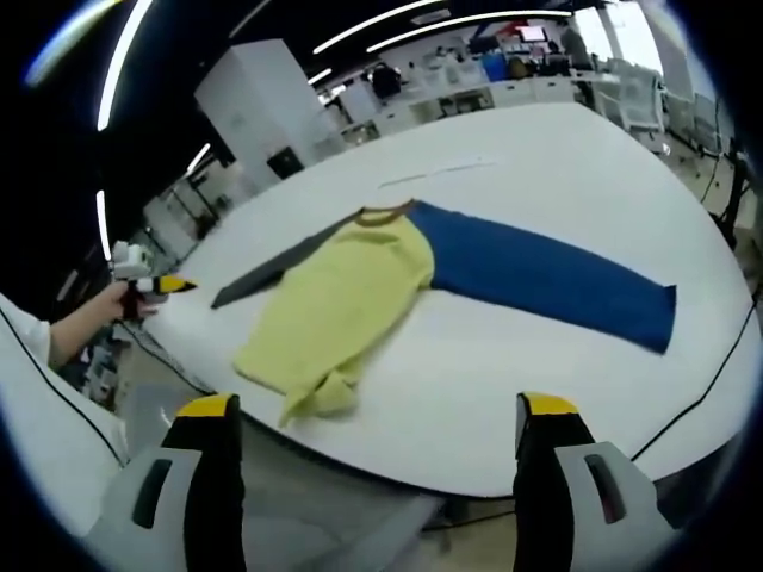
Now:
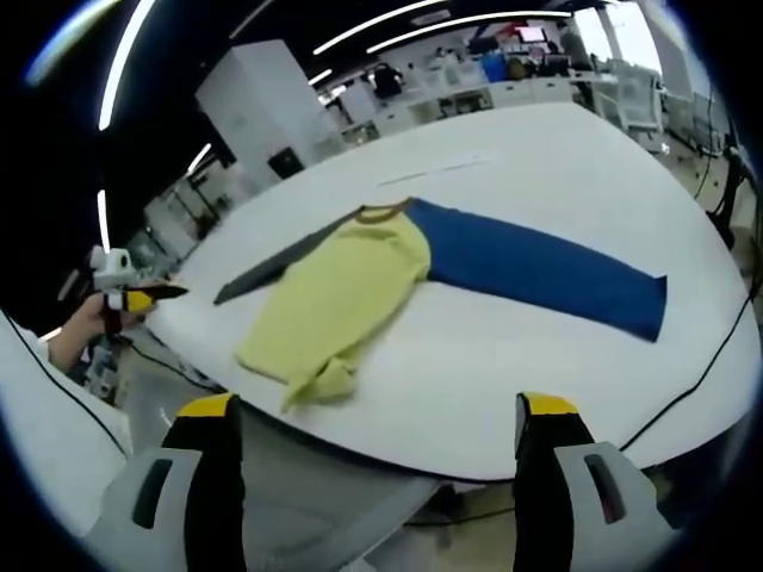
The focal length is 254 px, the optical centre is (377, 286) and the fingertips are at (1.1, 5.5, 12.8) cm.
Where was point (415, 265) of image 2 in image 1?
[418, 271]
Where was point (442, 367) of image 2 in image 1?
[446, 381]
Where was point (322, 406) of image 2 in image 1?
[322, 420]
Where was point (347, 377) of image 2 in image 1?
[347, 391]
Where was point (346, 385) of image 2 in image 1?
[346, 400]
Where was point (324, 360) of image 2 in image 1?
[323, 373]
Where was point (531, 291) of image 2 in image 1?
[538, 300]
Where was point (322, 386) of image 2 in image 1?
[321, 401]
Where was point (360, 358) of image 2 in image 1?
[361, 370]
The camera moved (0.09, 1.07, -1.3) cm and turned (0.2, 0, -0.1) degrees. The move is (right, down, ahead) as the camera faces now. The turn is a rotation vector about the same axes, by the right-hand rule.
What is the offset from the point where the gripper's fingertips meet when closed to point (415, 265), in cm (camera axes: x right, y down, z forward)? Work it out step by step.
Same point in image 1: (418, 271)
Lens distortion: small
With the camera's turn undone = (418, 271) rotated by (-0.2, 0, 0.1) degrees = (418, 272)
Disparity in y = 272 − 265 = 7 px, too small to triangulate
Depth by eye ≈ 33.9 cm
Right of the camera = (x − centre x) × depth / focal length = (415 − 377) × 33.9 / 254 = 5.1 cm
Down from the camera = (y − centre y) × depth / focal length = (265 − 286) × 33.9 / 254 = -2.8 cm
From the fingertips = (right, down, depth) − fingertips = (5.1, -2.8, 33.9) − (1.1, 5.5, 12.8) = (4.0, -8.3, 21.1) cm
Between the fingers? no
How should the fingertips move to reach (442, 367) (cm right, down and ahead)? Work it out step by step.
Same point in image 1: (446, 381)
Lens distortion: too large to triangulate
Depth by eye ≈ 23.1 cm
Right of the camera ≈ 6.3 cm
Down from the camera ≈ 7.8 cm
From the fingertips = (right, down, depth) − fingertips = (6.3, 7.8, 23.1) − (1.1, 5.5, 12.8) = (5.2, 2.3, 10.3) cm
Between the fingers? no
